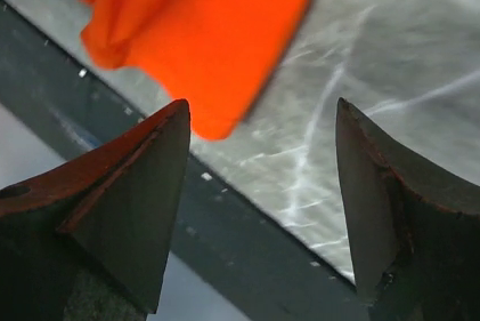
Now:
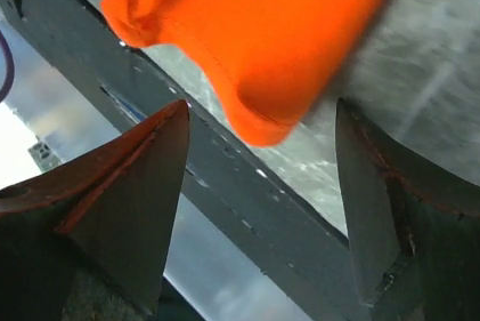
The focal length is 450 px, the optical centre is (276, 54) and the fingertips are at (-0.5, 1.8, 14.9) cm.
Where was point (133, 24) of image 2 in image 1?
[109, 49]
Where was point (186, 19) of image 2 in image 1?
[153, 44]
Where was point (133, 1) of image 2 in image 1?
[112, 30]
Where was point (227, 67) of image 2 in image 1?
[187, 79]
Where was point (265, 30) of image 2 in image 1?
[218, 47]
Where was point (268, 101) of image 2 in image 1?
[219, 101]
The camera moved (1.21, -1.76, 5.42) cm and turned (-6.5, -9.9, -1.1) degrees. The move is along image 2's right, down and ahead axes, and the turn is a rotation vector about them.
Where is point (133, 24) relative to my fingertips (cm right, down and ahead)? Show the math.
Same point in image 1: (109, 49)
Lens distortion: small
Without the rotation = (109, 49) rotated by (6.5, 9.9, 1.1) degrees = (193, -3)
Disparity in x = 193 - 133 = 60 px
Pixels from centre = 193 - 276 = -83 px
Depth = (focal length * move right - pixels from centre * move ahead) / disparity = (450 * 1.21 - (-83) * 5.42) / 60 = (544.5 - (-449.86)) / 60 = 994.36 / 60 = 16.6 cm
Right of the camera = (x - centre x) * depth / focal length = (133 - 276) * 16.6 / 450 = -5.3 cm
Down from the camera = (y - centre y) * depth / focal length = (24 - 54) * 16.6 / 450 = -1.1 cm
From the fingertips = (right, down, depth) - fingertips = (-5.3, -1.1, 16.6) - (-0.5, 1.8, 14.9) = (-4.8, -2.9, 1.7) cm
Between the fingers? no
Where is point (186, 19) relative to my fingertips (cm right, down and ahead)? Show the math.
Same point in image 1: (153, 44)
Lens distortion: small
Without the rotation = (153, 44) rotated by (6.5, 9.9, 1.1) degrees = (234, -8)
Disparity in x = 234 - 186 = 48 px
Pixels from centre = 234 - 276 = -42 px
Depth = (focal length * move right - pixels from centre * move ahead) / disparity = (450 * 1.21 - (-42) * 5.42) / 48 = (544.5 - (-227.64)) / 48 = 772.14 / 48 = 16.1 cm
Right of the camera = (x - centre x) * depth / focal length = (186 - 276) * 16.1 / 450 = -3.2 cm
Down from the camera = (y - centre y) * depth / focal length = (19 - 54) * 16.1 / 450 = -1.3 cm
From the fingertips = (right, down, depth) - fingertips = (-3.2, -1.3, 16.1) - (-0.5, 1.8, 14.9) = (-2.7, -3.1, 1.2) cm
Between the fingers? no
